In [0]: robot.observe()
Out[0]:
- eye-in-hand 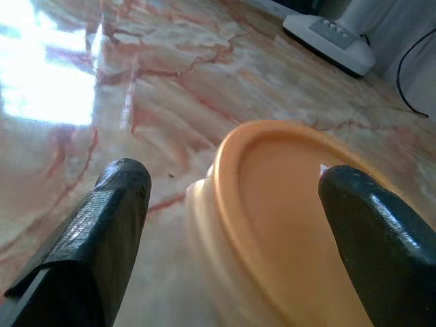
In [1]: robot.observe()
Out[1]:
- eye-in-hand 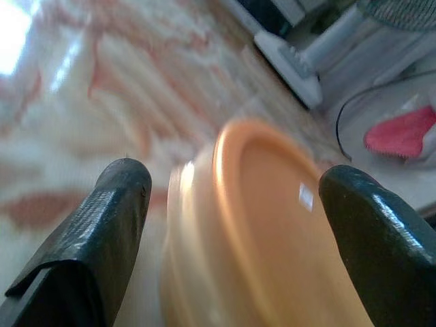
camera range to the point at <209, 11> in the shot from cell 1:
52.5 cm.
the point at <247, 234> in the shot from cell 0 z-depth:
9.3 cm.
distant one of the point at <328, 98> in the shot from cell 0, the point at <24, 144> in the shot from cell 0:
The point at <328, 98> in the shot from cell 0.
